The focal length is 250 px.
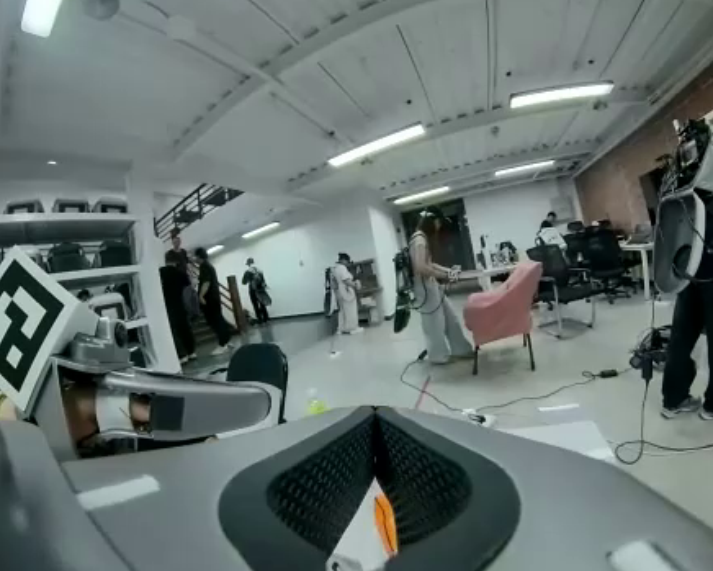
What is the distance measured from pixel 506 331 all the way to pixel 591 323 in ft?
4.490

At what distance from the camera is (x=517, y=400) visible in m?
1.364

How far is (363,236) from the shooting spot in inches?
185.40

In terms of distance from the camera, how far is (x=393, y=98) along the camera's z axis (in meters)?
2.329

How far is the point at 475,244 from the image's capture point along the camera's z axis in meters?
4.849

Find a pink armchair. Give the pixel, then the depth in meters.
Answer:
[507,310], 1.726 meters

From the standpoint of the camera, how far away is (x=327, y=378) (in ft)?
8.357

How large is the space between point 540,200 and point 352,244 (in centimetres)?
412.9

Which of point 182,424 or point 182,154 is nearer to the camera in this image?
point 182,424

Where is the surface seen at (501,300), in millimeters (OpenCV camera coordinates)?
(1117, 117, 1725)

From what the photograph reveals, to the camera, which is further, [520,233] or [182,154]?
[520,233]

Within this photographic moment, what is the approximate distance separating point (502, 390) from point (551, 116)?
398.7cm

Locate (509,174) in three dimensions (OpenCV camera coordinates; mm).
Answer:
(3167, -2344, 4343)

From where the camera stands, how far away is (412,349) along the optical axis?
2.889 metres

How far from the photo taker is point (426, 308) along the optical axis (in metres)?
2.214

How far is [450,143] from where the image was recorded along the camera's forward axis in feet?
11.558

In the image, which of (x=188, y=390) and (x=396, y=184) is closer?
(x=188, y=390)

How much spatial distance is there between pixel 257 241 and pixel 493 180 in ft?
17.964

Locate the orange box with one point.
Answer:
[386, 521]
